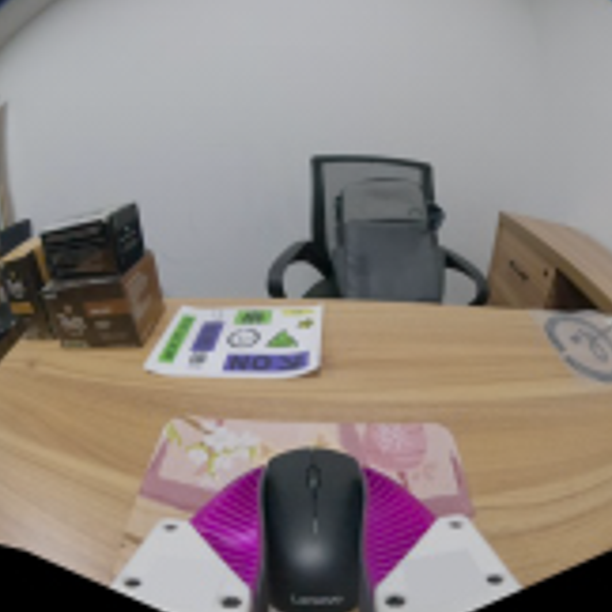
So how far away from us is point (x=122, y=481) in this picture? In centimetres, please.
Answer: 21.7
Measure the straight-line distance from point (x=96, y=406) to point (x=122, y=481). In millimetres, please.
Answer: 111
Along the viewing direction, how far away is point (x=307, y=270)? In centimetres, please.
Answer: 162.4
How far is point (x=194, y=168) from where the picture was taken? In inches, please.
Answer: 56.4
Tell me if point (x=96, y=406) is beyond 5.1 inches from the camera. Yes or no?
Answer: yes
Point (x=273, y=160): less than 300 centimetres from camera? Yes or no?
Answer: yes
